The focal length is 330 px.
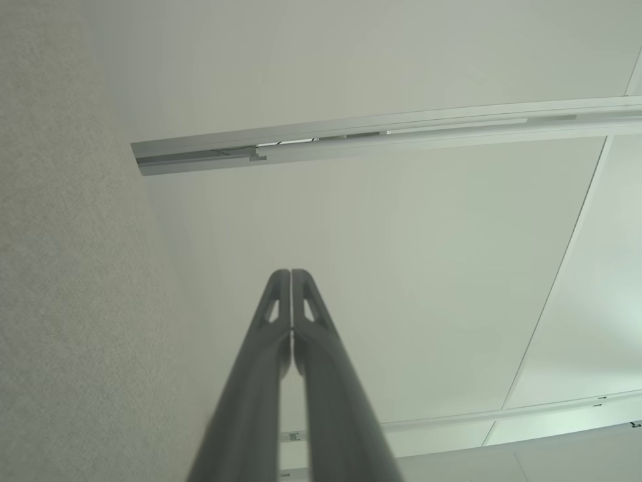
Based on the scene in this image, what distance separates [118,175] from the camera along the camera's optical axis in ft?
0.973

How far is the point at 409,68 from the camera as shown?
2.070 feet

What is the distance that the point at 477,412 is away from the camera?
128.5 centimetres

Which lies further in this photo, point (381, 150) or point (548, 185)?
point (548, 185)

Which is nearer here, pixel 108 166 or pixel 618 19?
pixel 108 166

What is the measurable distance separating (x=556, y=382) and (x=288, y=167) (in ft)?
4.240

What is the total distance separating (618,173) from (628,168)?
2.5cm

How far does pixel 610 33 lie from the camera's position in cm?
64.8

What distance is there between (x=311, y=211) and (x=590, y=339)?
3.515 feet

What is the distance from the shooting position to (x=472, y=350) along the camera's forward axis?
1.073 metres

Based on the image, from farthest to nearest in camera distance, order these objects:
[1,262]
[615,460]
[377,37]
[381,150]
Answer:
1. [615,460]
2. [381,150]
3. [377,37]
4. [1,262]

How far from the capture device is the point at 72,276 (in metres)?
0.206

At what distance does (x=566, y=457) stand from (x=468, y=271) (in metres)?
1.101

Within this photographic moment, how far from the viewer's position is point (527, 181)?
2.577 ft

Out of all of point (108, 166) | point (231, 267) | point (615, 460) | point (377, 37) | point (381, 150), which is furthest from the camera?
point (615, 460)

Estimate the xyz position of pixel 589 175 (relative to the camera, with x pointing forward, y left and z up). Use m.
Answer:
(0.803, -0.630, 0.153)

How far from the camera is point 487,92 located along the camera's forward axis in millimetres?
679

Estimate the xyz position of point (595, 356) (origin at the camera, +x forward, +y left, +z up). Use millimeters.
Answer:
(1181, -974, -410)

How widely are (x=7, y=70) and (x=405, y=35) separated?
0.601 metres

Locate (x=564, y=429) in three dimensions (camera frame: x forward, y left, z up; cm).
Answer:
(142.2, -106.2, -82.0)

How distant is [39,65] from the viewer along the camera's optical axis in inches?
7.95

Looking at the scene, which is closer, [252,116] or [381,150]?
[252,116]

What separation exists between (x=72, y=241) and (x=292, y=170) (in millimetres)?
519
